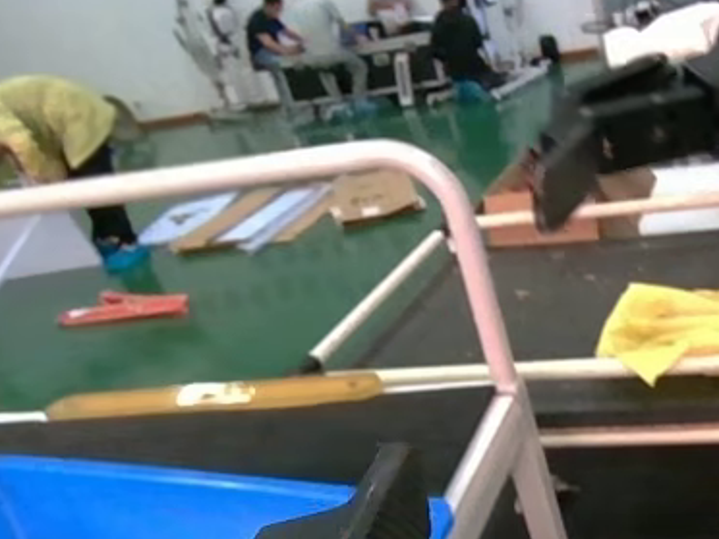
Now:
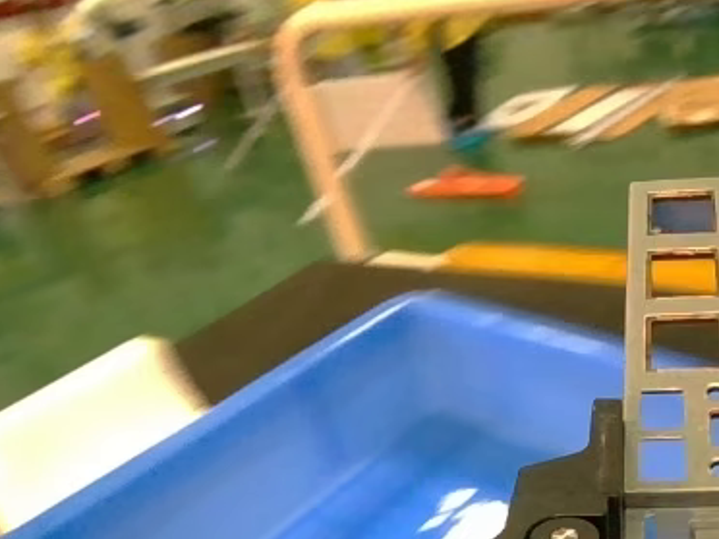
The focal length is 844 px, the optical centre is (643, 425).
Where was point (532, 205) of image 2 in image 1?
[205, 320]
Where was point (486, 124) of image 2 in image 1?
[147, 239]
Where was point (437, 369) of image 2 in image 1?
[19, 513]
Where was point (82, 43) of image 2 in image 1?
out of view
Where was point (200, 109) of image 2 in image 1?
out of view
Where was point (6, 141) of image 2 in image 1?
out of view
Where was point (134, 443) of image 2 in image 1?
out of view
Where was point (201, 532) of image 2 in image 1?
out of view
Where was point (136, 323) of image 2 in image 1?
out of view
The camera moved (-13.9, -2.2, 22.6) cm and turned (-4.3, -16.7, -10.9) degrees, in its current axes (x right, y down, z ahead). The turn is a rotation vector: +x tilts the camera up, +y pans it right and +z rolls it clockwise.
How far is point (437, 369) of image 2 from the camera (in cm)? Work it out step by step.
In image 1: (19, 513)
Lens distortion: too large to triangulate
Depth ≈ 46.5 cm
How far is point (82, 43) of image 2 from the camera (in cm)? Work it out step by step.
In image 1: out of view, so can't triangulate
Depth ≈ 428.0 cm
